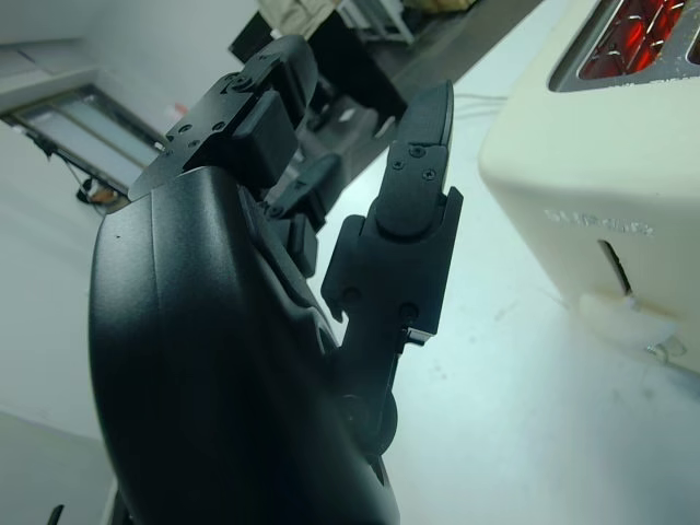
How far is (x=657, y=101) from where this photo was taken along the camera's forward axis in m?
0.101

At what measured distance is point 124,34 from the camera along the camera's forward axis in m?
3.149

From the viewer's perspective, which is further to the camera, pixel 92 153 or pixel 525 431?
pixel 92 153

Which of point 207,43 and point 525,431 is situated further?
point 207,43

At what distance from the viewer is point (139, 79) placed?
3389 mm

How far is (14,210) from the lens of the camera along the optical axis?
1920 mm

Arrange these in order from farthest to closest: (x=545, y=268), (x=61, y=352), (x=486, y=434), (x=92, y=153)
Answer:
(x=92, y=153) > (x=61, y=352) > (x=486, y=434) > (x=545, y=268)

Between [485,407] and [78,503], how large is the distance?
1930 millimetres

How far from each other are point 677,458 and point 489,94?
0.391 meters

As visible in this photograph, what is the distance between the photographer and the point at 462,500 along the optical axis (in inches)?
8.25

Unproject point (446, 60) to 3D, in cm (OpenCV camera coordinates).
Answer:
(69.3, -127.3, 213.7)

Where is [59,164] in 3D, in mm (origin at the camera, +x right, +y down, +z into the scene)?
(-2040, -646, 2322)

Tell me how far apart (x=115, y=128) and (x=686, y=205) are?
4251 mm

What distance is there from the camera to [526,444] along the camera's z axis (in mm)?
202

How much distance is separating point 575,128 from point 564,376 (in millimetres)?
164

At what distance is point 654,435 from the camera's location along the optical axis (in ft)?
0.545

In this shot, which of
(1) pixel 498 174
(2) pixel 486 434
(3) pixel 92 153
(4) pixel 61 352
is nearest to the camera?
(1) pixel 498 174

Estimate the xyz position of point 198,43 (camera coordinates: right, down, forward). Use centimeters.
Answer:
(-136.9, -201.6, 309.3)

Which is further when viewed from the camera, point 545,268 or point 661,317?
point 545,268

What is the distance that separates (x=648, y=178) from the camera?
0.093m

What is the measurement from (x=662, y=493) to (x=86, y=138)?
3.994 meters

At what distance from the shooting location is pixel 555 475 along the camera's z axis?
186 millimetres

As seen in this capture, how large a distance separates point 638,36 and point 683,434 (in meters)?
0.196
